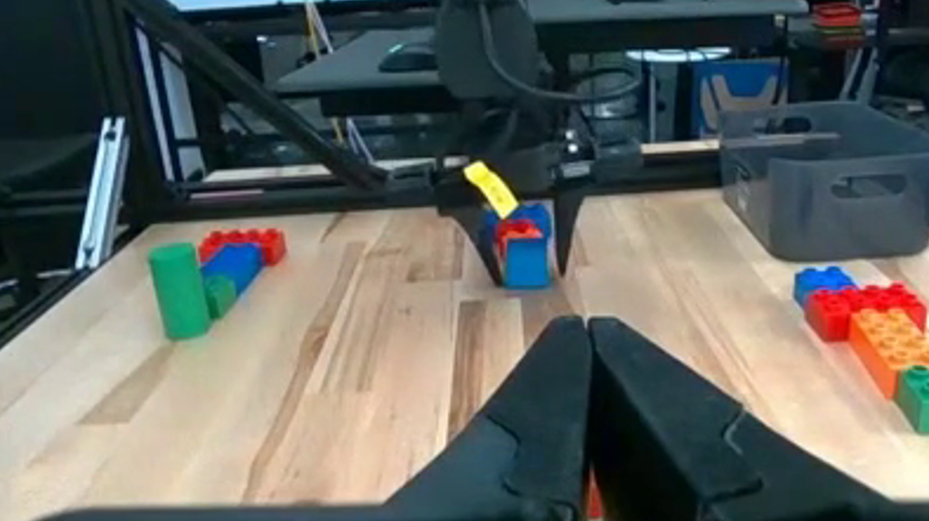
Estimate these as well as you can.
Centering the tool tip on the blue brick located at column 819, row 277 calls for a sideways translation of 189 mm to the right.
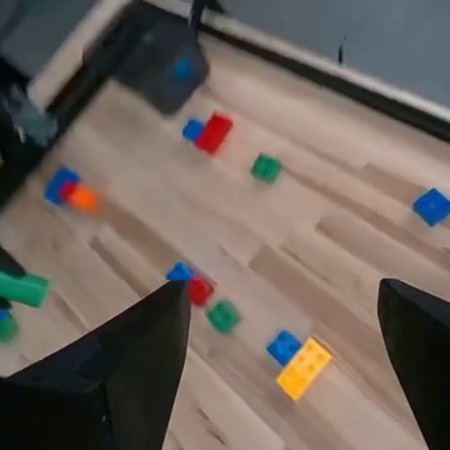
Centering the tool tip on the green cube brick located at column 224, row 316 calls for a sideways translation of 45 mm to the left.
